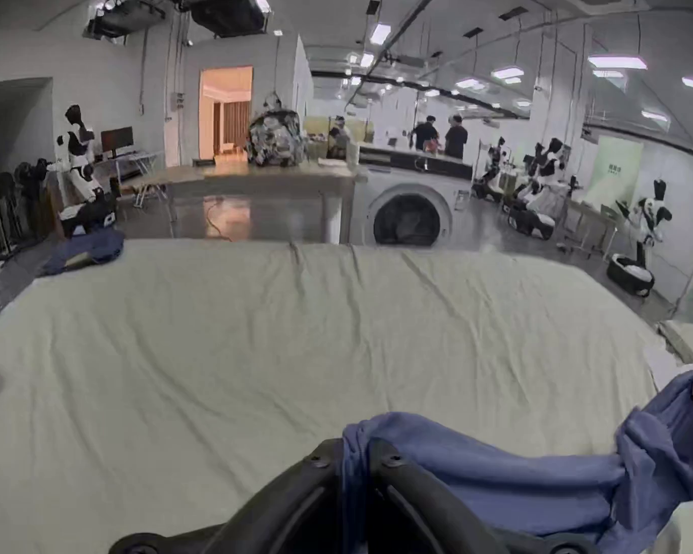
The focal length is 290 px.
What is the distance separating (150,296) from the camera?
51.4 cm

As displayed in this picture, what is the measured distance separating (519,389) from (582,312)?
0.480 meters

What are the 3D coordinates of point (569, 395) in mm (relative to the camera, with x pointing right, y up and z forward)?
(394, -195, 372)

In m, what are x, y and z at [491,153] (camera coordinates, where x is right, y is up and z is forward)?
(3.354, 3.017, 5.910)

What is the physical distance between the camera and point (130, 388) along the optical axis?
0.311 metres

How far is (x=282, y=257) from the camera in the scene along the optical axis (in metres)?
0.743

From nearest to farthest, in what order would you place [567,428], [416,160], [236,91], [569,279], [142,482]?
[142,482] < [567,428] < [569,279] < [416,160] < [236,91]

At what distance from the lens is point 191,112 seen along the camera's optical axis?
193.59 inches

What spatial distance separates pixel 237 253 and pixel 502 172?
6.876 meters

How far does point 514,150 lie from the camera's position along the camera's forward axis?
565.4 cm

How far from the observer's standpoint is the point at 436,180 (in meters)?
1.308

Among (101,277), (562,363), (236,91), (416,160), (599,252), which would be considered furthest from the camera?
(236,91)

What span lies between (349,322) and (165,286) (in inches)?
16.43

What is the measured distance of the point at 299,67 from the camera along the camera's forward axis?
535.4cm

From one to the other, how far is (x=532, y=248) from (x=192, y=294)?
399.5cm

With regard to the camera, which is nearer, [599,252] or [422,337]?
[422,337]

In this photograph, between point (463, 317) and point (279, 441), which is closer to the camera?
point (279, 441)

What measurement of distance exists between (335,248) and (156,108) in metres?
5.860

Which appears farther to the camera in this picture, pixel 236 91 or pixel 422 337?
pixel 236 91

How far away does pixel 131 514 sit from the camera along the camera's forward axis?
0.170m

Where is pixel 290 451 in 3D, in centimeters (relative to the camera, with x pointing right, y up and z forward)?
(-6.5, -19.8, 28.2)

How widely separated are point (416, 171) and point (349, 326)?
3.377 feet

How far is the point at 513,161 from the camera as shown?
566.9 cm
